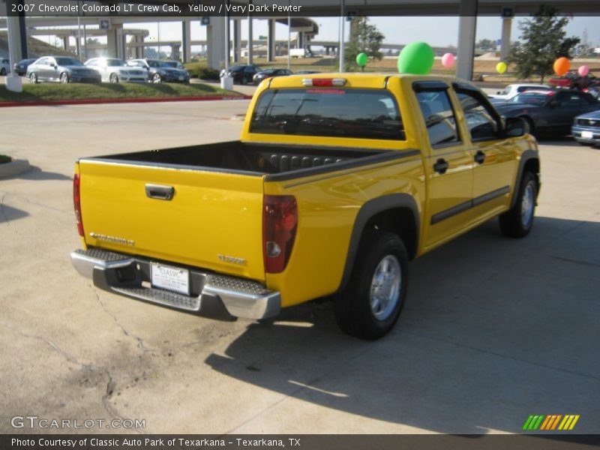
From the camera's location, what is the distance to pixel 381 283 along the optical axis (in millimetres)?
4629

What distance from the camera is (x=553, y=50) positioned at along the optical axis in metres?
34.8

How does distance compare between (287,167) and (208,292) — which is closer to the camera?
(208,292)

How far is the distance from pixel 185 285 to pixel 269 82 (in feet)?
8.61

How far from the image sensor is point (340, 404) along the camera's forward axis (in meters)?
3.80

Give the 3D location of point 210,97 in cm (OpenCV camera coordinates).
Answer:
(-457, -648, 3294)

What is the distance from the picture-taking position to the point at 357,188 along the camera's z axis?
4.22 meters

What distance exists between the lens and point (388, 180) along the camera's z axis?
4.53 meters

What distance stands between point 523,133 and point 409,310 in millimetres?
2528

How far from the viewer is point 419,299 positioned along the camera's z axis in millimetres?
5523

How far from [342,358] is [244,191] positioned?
1.42 m

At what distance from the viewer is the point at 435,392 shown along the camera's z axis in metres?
3.93

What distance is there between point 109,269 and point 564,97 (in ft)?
54.0

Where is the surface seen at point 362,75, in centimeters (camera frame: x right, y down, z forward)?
(53, -127, 546)

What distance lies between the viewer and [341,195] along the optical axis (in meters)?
4.07

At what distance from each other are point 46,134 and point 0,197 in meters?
8.24

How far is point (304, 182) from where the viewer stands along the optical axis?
3.79m

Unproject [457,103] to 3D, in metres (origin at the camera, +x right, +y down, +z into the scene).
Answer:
(1.41, -1.09, 5.79)

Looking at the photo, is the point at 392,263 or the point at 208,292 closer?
the point at 208,292

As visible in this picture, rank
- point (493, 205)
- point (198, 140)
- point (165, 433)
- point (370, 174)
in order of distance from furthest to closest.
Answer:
point (198, 140) > point (493, 205) > point (370, 174) > point (165, 433)

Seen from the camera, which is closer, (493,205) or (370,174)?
(370,174)

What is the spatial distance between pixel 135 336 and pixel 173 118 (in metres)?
18.0

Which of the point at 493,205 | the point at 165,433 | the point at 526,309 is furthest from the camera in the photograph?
the point at 493,205
